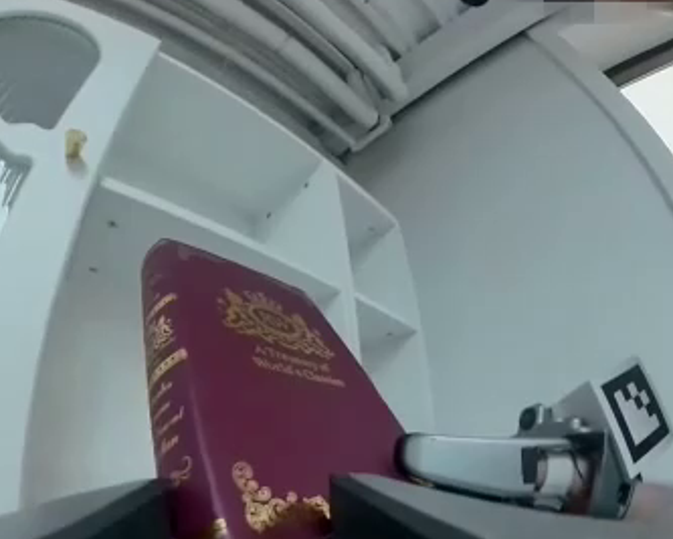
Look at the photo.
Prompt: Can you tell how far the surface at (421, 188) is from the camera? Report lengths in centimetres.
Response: 126.6 centimetres.

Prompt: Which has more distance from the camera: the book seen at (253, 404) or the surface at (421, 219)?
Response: The surface at (421, 219).

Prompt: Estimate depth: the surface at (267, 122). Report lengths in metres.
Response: 0.562 metres.

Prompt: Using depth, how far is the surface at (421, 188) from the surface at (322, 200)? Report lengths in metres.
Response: 0.759 metres.

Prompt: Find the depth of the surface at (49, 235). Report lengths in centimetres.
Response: 17.4 centimetres.

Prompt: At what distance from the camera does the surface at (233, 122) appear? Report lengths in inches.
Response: 21.5 inches.

